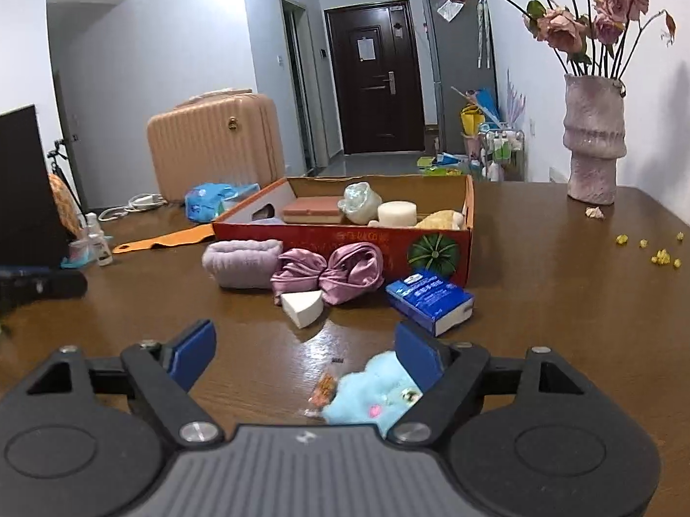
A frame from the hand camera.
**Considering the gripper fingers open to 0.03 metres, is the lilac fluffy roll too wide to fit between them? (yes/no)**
Yes

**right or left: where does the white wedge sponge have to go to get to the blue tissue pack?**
right

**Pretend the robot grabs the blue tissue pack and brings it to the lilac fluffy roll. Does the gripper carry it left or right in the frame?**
left

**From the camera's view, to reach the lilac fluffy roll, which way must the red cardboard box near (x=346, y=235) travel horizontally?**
left

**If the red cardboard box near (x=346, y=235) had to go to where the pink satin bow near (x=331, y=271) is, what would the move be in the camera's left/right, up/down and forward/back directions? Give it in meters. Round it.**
left by 0.02 / down by 0.04 / back by 0.02

